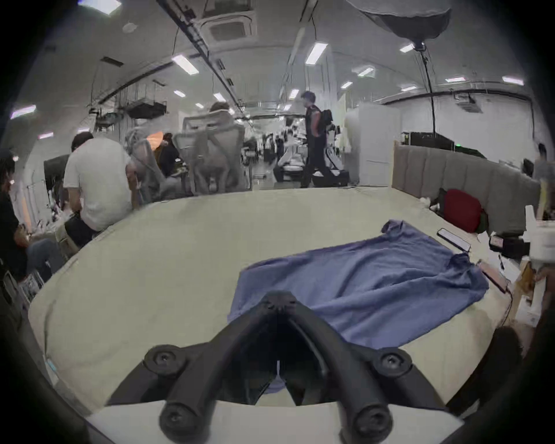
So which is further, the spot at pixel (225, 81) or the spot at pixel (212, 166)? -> spot at pixel (225, 81)
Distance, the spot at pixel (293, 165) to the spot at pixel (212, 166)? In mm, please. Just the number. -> 3059
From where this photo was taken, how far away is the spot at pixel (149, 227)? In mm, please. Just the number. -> 622
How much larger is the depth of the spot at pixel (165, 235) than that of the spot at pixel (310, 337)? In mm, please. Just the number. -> 484
